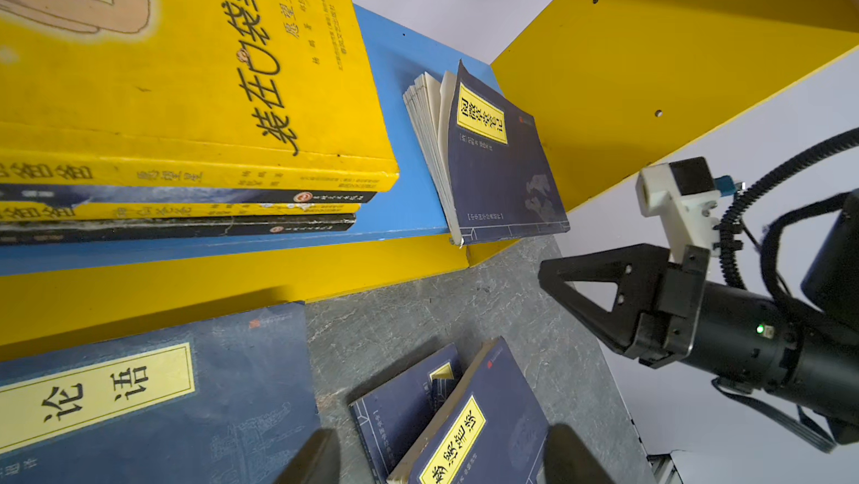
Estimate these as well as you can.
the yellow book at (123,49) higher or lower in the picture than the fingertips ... higher
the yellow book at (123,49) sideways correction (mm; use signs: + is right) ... -101
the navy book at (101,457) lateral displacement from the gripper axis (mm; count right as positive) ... -185
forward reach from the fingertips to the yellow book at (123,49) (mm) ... 71
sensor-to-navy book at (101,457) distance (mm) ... 205
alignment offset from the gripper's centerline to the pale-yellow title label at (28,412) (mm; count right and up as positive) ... -210, -73
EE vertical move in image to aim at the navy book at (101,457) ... down
